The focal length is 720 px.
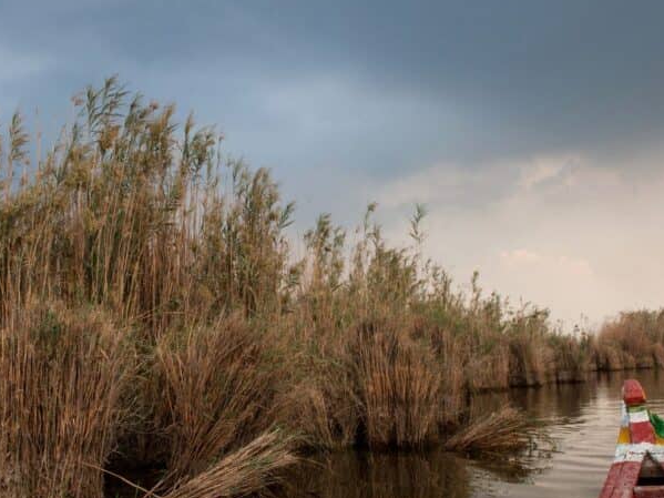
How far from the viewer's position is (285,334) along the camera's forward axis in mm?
7387

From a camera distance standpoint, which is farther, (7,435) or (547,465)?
(547,465)

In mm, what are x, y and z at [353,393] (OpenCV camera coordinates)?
(252, 1792, 8898)

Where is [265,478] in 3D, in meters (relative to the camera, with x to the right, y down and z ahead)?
(-0.59, 2.05, 6.28)

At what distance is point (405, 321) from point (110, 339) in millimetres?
4909

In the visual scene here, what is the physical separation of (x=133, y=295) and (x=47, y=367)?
1.99 m

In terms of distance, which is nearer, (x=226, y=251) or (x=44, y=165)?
(x=44, y=165)

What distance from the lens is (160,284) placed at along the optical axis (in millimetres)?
7669

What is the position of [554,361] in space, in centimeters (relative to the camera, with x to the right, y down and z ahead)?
(592, 304, 2002)

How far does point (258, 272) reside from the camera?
339 inches

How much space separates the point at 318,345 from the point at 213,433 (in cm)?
330

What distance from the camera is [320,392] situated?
28.0 ft

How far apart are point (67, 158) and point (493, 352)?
11.7 m

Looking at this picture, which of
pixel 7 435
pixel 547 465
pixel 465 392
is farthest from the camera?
pixel 465 392

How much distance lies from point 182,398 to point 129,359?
56cm

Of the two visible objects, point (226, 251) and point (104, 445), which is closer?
point (104, 445)

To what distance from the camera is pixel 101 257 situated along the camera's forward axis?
7143 mm

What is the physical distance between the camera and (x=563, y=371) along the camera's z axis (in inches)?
810

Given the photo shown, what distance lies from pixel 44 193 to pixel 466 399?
32.9 feet

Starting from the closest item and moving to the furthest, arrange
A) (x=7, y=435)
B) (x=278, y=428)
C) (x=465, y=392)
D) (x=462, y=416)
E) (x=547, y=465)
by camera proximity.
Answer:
(x=7, y=435) < (x=278, y=428) < (x=547, y=465) < (x=462, y=416) < (x=465, y=392)

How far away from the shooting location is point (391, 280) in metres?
12.8

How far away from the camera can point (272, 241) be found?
9.18 m

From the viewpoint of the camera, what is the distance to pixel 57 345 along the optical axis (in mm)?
5126
